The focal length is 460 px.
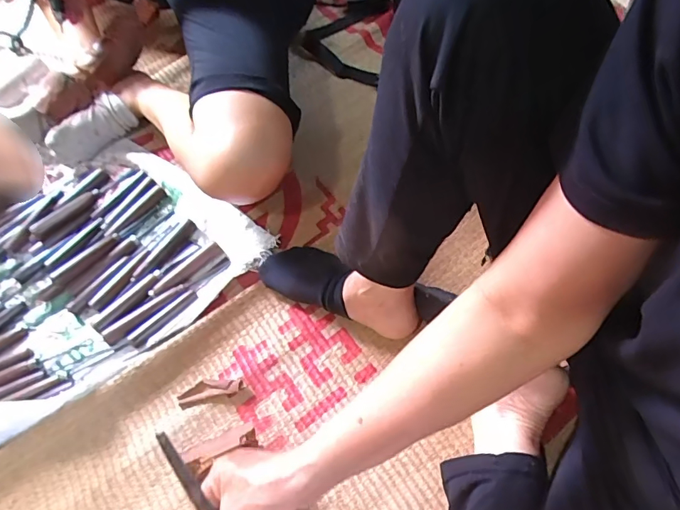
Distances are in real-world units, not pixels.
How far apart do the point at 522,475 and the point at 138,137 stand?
2.392 ft

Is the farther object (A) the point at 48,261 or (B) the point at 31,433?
(A) the point at 48,261

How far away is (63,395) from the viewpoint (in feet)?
1.772

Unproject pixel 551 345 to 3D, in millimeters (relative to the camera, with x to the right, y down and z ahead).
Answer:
(145, 62, 315)

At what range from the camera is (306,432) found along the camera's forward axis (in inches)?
21.27

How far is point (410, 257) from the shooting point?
1.440ft

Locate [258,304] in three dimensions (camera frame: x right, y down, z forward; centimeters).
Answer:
(-11.0, 6.7, 61.8)

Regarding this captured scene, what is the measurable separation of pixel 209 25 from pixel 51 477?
22.99 inches

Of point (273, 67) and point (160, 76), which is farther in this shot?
point (160, 76)

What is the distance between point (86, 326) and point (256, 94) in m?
0.375

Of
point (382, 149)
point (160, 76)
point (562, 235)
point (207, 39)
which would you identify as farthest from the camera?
point (160, 76)

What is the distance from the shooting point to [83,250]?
0.648 metres

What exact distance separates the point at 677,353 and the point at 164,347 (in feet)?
1.736

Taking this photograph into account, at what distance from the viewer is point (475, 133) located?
27.3 centimetres

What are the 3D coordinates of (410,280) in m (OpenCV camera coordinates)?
(0.075, 0.027, 0.487)

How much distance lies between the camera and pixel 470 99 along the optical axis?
0.858 ft

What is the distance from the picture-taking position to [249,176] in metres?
0.542

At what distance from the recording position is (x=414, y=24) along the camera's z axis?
0.846 feet

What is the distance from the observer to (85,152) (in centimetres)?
72.8

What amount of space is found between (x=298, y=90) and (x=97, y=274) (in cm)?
44.3

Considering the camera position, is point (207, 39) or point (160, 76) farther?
point (160, 76)

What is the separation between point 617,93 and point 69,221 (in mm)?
703

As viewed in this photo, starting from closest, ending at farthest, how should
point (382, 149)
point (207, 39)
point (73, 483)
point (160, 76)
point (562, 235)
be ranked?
point (562, 235)
point (382, 149)
point (73, 483)
point (207, 39)
point (160, 76)
